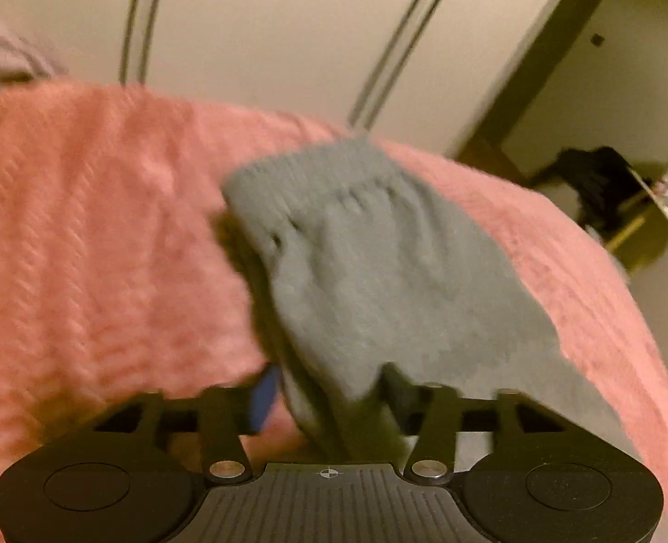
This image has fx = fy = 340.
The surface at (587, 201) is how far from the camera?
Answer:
136.6 centimeters
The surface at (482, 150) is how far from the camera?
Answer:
210.8 centimeters
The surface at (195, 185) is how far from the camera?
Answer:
23.0 centimeters
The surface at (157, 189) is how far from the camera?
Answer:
21.3 centimeters
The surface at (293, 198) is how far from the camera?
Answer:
17.8 centimeters
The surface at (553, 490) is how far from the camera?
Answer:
4.5 centimeters
